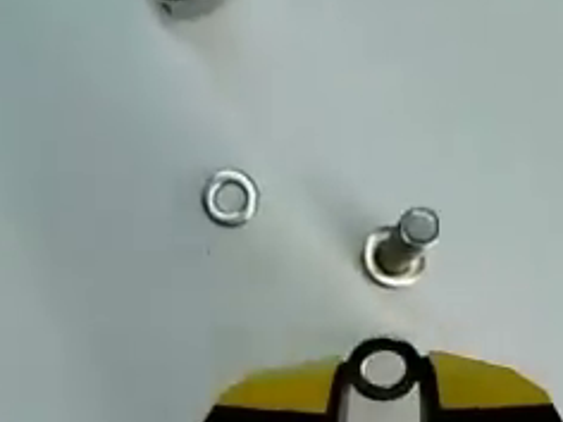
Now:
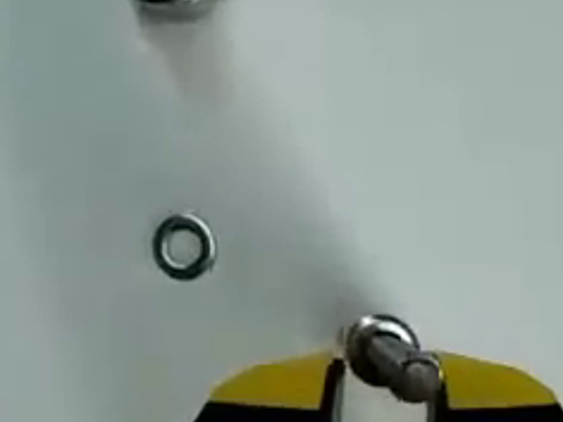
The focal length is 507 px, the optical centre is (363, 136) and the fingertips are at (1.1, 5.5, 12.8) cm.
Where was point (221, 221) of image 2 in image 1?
[258, 177]
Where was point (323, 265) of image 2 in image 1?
[348, 218]
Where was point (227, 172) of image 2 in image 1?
[257, 134]
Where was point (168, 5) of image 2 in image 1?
[186, 2]
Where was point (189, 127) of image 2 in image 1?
[219, 101]
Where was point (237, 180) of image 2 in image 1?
[266, 139]
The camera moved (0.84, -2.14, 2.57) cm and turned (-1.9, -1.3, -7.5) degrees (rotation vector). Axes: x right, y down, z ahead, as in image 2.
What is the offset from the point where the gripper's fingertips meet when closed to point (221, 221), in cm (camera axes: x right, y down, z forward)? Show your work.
Same point in image 1: (258, 177)
Lens distortion: small
Without the rotation = (258, 177) rotated by (1.9, 1.3, 7.5) degrees = (267, 147)
Parallax in y = 147 - 221 = -74 px
Pixels from centre = 147 - 136 = 11 px
Depth = (focal length * move down - pixels from centre * move ahead) / parallax = (507 * (-2.14) - 11 * 2.57) / (-74) = (-1084.98 - 28.27) / (-74) = -1113.25 / (-74) = 15.0 cm
Right of the camera ~ -4.4 cm
Down from the camera ~ 2.6 cm
Offset = (right, down, depth) - fingertips = (-4.4, 2.6, 15.0) - (1.1, 5.5, 12.8) = (-5.5, -2.9, 2.2) cm
Is that point where the fingertips would close? no
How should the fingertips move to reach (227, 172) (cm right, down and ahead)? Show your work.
Same point in image 1: (257, 134)
Lens distortion: small
Without the rotation = (257, 134) rotated by (1.9, 1.3, 7.5) degrees = (271, 104)
Parallax in y = 104 - 172 = -68 px
Pixels from centre = 104 - 136 = -32 px
Depth = (focal length * move down - pixels from centre * move ahead) / parallax = (507 * (-2.14) - (-32) * 2.57) / (-68) = (-1084.98 - (-82.24)) / (-68) = -1002.74 / (-68) = 14.7 cm
Right of the camera = (x - centre x) * depth / focal length = (227 - 363) * 14.7 / 507 = -3.9 cm
Down from the camera = (y - centre y) * depth / focal length = (172 - 136) * 14.7 / 507 = 1.0 cm
Offset = (right, down, depth) - fingertips = (-3.9, 1.0, 14.7) - (1.1, 5.5, 12.8) = (-5.0, -4.5, 1.9) cm
Is that point where the fingertips would close? no
